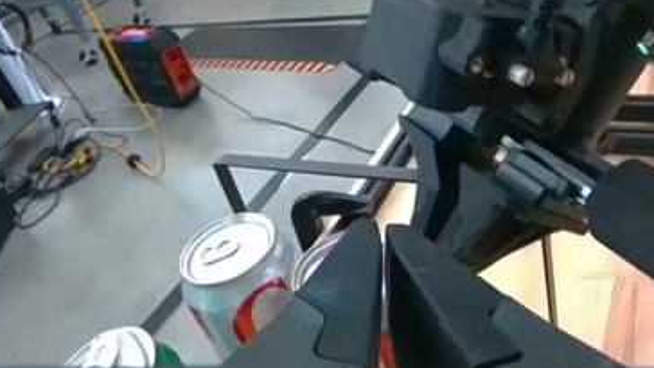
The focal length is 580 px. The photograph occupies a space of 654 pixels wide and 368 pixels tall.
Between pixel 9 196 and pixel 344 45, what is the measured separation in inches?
67.74

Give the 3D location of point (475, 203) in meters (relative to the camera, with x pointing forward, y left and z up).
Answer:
(0.224, -0.057, -0.007)

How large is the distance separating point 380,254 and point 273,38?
3.305 meters

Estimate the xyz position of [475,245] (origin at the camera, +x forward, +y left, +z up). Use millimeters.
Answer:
(232, -58, -24)

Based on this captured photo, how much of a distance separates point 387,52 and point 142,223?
7.033 feet

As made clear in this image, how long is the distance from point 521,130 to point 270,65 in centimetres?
286.7

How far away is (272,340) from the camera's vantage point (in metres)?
0.064

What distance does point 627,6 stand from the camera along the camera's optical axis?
7.71 inches

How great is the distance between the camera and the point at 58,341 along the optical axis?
1822 millimetres

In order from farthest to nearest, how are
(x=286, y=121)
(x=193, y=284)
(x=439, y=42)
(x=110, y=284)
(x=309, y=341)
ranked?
(x=286, y=121) > (x=110, y=284) > (x=193, y=284) > (x=439, y=42) > (x=309, y=341)

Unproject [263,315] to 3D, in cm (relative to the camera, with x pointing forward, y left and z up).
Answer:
(30.3, 3.3, -6.7)

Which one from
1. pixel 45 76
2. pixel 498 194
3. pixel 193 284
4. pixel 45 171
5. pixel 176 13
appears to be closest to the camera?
pixel 498 194

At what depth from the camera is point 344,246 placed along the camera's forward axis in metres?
0.093

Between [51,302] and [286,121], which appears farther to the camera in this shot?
[286,121]

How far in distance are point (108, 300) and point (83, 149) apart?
1140 millimetres

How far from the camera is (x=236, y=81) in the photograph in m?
2.959

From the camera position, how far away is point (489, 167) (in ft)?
0.760

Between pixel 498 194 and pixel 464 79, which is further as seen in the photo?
pixel 498 194

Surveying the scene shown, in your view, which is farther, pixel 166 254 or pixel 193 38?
pixel 193 38

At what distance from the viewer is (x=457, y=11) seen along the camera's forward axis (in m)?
0.166

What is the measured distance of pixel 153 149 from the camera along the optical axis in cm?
262.9

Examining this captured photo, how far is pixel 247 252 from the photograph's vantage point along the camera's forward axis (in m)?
0.308

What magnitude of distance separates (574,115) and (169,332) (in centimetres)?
165.8
